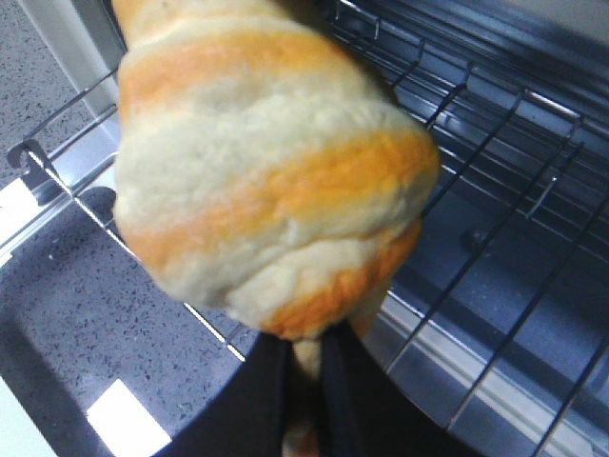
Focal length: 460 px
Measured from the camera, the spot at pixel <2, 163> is 30.2 cm away.
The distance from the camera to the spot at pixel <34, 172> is 22.1 cm.
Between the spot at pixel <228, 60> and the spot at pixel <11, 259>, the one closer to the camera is the spot at pixel <228, 60>.
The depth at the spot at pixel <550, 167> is 24.4 cm.
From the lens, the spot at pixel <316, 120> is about 9.8 cm away.
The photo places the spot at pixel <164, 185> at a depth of 9.4 cm.
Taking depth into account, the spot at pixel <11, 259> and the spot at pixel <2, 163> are 7.5 cm apart.
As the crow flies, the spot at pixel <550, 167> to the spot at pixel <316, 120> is 19.1 cm.
